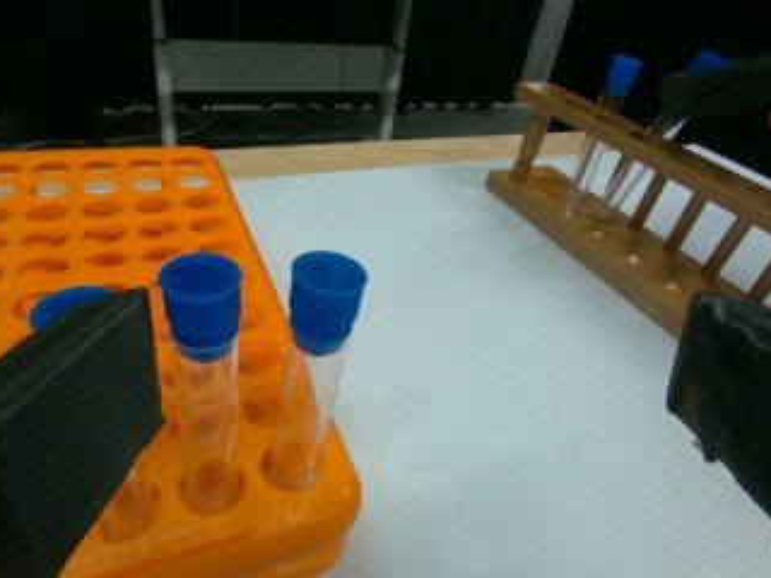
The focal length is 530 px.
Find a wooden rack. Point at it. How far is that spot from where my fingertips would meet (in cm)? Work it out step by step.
Where the fingertips would meet: pixel (408, 324), depth: about 11.4 cm
Wooden rack: pixel (639, 261), depth: about 34.4 cm
Ahead = object depth - fingertip depth = 34.4 - 11.4 = 23.0 cm
Right of the fingertips: about 17.2 cm
Down from the fingertips: about -2.7 cm
Straight-line distance = sqrt(ahead^2 + right^2 + down^2) = sqrt(23.0^2 + 17.2^2 + (-2.7)^2) = 28.8 cm
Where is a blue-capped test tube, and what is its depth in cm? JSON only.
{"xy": [331, 275], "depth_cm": 11.5}
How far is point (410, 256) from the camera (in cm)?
33.6
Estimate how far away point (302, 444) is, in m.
0.138
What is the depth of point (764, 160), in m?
1.002
